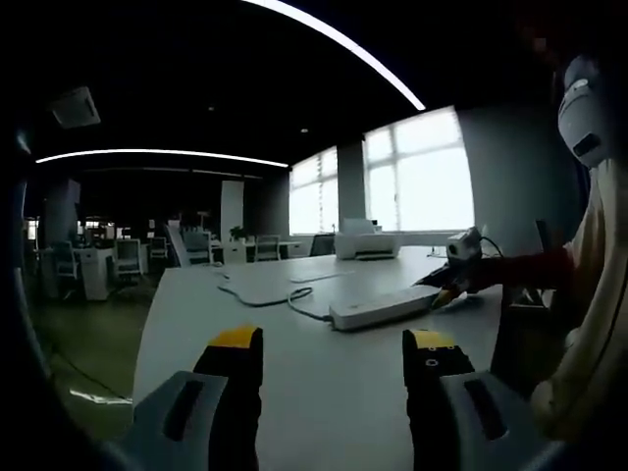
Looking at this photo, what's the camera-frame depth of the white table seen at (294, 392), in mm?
Depth: 158 millimetres.
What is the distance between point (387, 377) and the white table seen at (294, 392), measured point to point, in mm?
Looks like 99 millimetres.
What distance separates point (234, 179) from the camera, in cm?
533.2 centimetres, roughly.
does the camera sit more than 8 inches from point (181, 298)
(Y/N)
Y
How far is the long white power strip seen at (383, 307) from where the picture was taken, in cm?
The depth is 32.0 centimetres.
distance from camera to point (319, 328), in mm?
323 millimetres from the camera.
